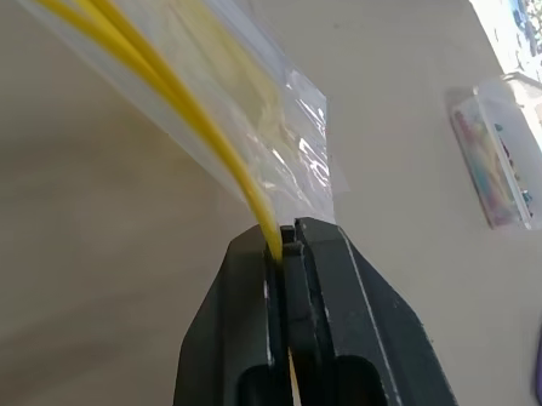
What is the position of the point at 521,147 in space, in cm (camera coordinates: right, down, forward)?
(18.4, -4.1, 36.0)

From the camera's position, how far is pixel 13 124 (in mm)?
110

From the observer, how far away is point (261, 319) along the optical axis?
2.69 inches

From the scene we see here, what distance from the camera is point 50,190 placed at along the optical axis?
4.39 inches

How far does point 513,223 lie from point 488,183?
29mm

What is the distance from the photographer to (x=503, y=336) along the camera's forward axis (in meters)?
0.284

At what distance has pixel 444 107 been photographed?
1.067ft

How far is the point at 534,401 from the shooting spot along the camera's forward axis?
28.5 cm

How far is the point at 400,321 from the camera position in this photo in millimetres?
69

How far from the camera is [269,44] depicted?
0.193m

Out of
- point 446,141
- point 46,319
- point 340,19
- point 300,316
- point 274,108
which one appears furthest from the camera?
point 446,141

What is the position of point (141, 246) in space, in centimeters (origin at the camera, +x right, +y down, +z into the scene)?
(-3.4, 1.2, 12.5)

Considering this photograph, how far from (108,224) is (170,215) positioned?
2.0 centimetres

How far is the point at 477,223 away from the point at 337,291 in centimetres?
26.4

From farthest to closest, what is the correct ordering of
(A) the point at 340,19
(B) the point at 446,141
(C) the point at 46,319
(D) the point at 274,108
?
1. (B) the point at 446,141
2. (A) the point at 340,19
3. (D) the point at 274,108
4. (C) the point at 46,319

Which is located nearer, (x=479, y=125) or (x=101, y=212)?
(x=101, y=212)

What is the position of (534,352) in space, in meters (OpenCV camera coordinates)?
(0.164, 0.093, 0.310)

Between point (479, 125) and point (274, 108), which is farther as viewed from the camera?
point (479, 125)

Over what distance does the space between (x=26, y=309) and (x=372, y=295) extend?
2.91 inches

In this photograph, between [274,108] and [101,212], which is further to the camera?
[274,108]

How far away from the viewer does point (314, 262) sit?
2.99 inches

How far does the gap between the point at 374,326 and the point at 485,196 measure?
0.915 feet
